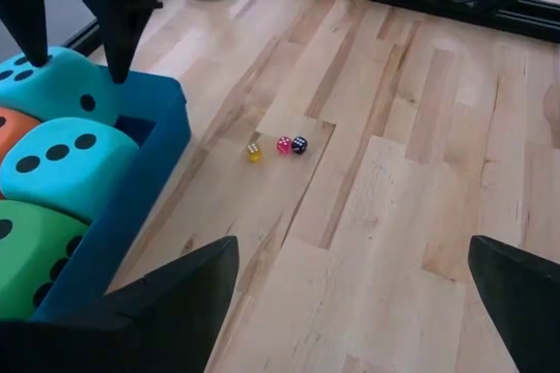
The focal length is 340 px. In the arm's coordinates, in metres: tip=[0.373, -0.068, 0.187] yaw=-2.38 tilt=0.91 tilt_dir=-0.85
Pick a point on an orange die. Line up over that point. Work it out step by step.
Orange die: pixel (12, 123)
Going straight down, the gripper lands at: (327, 339)
Error right in the image ~ -0.275 m
Error up in the image ~ 0.160 m
Image right, in the arm's axes = (cos(yaw), sin(yaw)) = (cos(-2.38), sin(-2.38)) = (-0.724, -0.690)
Image up, in the arm's axes = (-sin(yaw), cos(yaw)) = (0.690, -0.724)
Move = error right * image right + error up * image up = -0.275 * (-0.724, -0.690) + 0.160 * (0.690, -0.724) = (0.309, 0.074) m
New position = tip + move = (0.373, -0.068) + (0.309, 0.074) = (0.682, 0.006) m
Length of the move = sqrt(0.309**2 + 0.074**2) = 0.318 m
Lined up already (within 0.02 m)? 0.318 >= 0.02, so no
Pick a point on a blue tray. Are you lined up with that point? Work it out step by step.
Blue tray: pixel (162, 120)
Going straight down, the gripper lands at: (327, 339)
Error right in the image ~ -0.164 m
Error up in the image ~ 0.189 m
Image right, in the arm's axes = (cos(yaw), sin(yaw)) = (cos(-2.38), sin(-2.38)) = (-0.724, -0.690)
Image up, in the arm's axes = (-sin(yaw), cos(yaw)) = (0.690, -0.724)
Move = error right * image right + error up * image up = -0.164 * (-0.724, -0.690) + 0.189 * (0.690, -0.724) = (0.249, -0.024) m
New position = tip + move = (0.373, -0.068) + (0.249, -0.024) = (0.622, -0.092) m
Length of the move = sqrt(0.249**2 + (-0.024)**2) = 0.250 m
Lined up (within 0.02 m)? 0.250 >= 0.02, so no
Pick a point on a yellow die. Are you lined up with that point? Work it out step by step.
Yellow die: pixel (252, 149)
Going straight down, the gripper lands at: (327, 339)
Error right in the image ~ -0.083 m
Error up in the image ~ 0.197 m
Image right, in the arm's axes = (cos(yaw), sin(yaw)) = (cos(-2.38), sin(-2.38)) = (-0.724, -0.690)
Image up, in the arm's axes = (-sin(yaw), cos(yaw)) = (0.690, -0.724)
Move = error right * image right + error up * image up = -0.083 * (-0.724, -0.690) + 0.197 * (0.690, -0.724) = (0.196, -0.085) m
New position = tip + move = (0.373, -0.068) + (0.196, -0.085) = (0.569, -0.153) m
Length of the move = sqrt(0.196**2 + (-0.085)**2) = 0.214 m
Lined up (within 0.02 m)? 0.214 >= 0.02, so no
